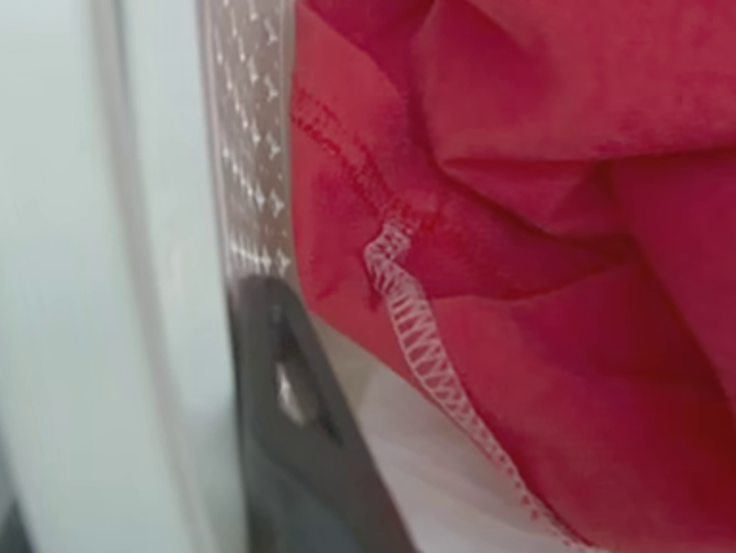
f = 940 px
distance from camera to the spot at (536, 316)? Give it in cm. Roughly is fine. 17 cm
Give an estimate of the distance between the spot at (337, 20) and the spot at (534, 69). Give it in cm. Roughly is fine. 4 cm
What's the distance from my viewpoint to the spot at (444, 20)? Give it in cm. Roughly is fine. 17 cm
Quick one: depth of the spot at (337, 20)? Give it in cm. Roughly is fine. 18 cm
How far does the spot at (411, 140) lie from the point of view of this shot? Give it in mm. 177 mm
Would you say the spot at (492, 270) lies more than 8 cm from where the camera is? yep
